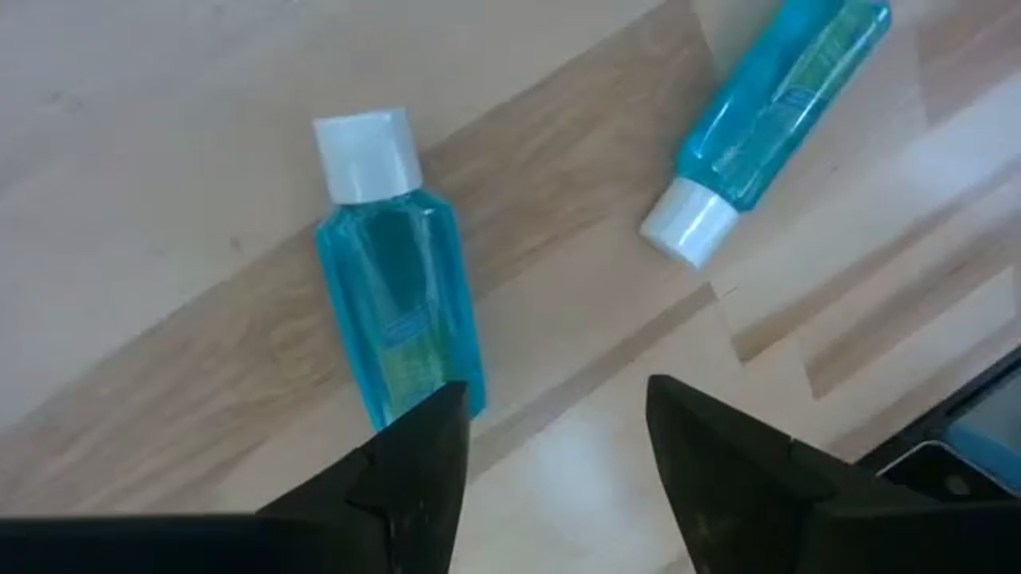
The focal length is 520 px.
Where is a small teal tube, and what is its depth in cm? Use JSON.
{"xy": [809, 50], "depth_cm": 14.5}
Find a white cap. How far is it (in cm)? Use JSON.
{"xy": [367, 142], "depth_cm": 12.5}
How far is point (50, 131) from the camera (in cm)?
11.6
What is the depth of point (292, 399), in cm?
15.7
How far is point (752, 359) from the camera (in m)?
0.209
